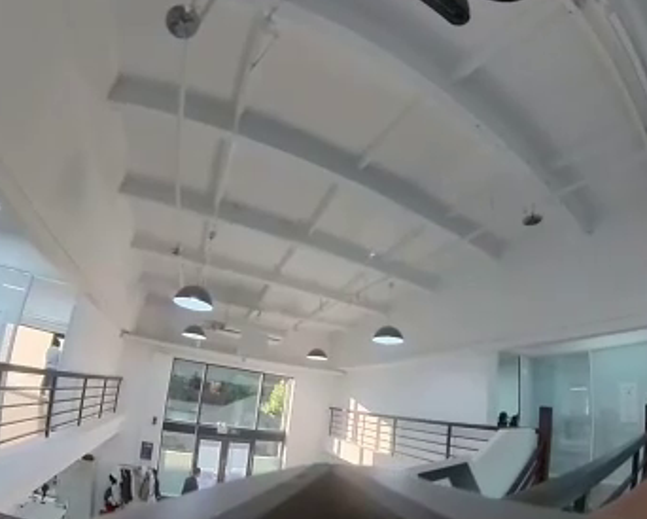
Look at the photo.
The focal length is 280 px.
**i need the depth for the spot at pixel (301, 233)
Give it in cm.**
Estimated at 431.3 cm.

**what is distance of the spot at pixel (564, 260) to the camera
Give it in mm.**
Looks like 3193 mm.

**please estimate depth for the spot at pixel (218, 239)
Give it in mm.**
I'd estimate 4672 mm.

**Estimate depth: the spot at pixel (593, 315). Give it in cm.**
268.5 cm.

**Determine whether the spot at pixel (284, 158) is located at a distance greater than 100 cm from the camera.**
yes

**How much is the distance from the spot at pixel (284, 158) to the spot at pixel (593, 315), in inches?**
Best guess: 159.0 in.

